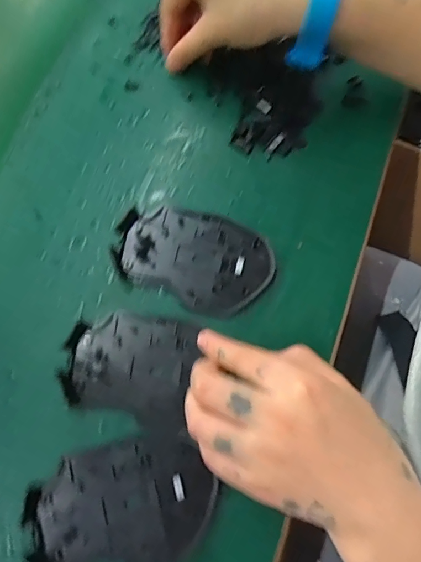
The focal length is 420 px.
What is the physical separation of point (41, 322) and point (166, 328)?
0.093 meters

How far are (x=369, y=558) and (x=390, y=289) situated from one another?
29.8cm

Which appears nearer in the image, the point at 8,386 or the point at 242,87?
the point at 8,386

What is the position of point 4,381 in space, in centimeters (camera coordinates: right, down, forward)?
(-14.5, 7.1, 29.7)

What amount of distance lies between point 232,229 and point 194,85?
14.2 cm

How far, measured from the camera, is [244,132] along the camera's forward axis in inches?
13.71

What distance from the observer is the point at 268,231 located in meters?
0.321

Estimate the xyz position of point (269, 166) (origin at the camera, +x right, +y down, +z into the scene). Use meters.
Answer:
(0.048, -0.093, 0.341)

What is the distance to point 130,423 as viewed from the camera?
0.278 metres

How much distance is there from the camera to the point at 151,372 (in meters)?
0.290

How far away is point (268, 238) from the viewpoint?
0.319 metres

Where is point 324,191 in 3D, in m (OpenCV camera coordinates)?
(0.092, -0.072, 0.340)

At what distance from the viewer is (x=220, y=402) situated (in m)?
0.234

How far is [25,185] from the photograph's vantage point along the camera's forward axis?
0.341 m

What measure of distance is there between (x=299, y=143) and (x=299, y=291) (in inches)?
5.05

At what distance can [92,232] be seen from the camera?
32.2 cm

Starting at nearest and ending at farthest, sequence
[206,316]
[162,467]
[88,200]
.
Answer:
[162,467] → [206,316] → [88,200]

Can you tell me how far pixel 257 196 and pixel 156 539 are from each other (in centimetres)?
24.6

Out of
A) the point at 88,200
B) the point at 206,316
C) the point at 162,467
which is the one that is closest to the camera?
the point at 162,467

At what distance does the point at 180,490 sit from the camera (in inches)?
10.35

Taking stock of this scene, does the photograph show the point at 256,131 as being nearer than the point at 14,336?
No

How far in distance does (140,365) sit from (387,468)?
0.163 metres
